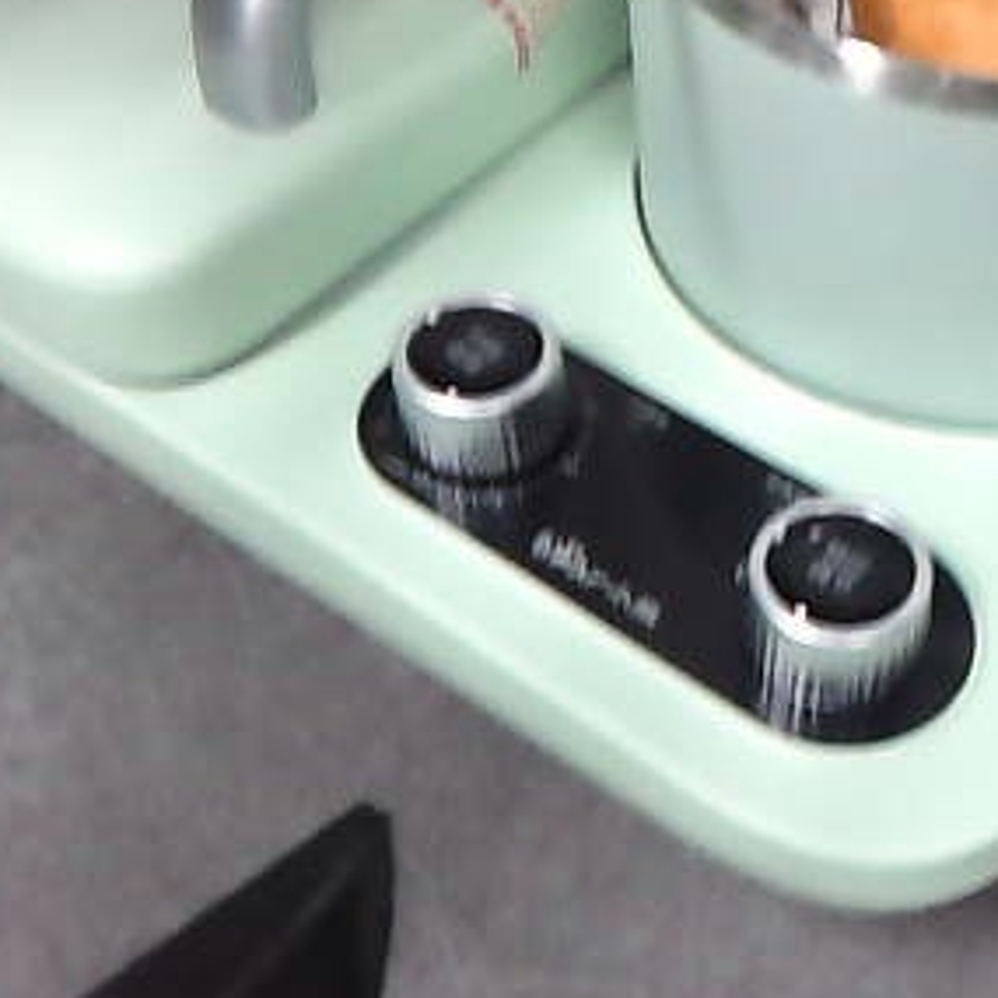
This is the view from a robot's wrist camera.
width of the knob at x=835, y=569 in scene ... 32 mm.
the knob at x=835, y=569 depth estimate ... 277 mm.
